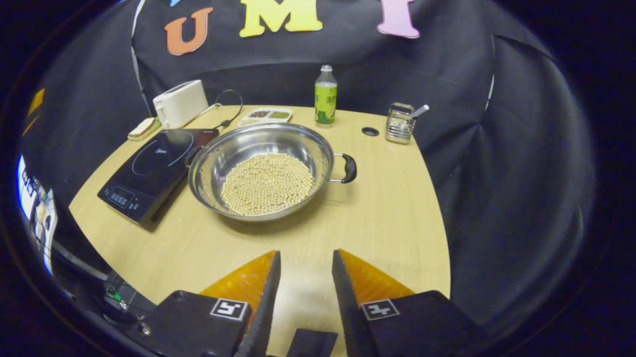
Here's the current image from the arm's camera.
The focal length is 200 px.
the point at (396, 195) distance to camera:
14.9 inches
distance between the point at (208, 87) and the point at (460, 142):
51.1 inches
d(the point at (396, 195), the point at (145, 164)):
24.5 inches
